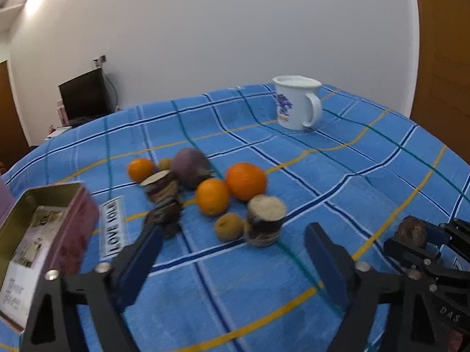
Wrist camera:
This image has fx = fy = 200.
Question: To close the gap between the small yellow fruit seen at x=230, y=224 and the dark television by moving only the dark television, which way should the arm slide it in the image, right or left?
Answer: right

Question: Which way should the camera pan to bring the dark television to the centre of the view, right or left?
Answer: left

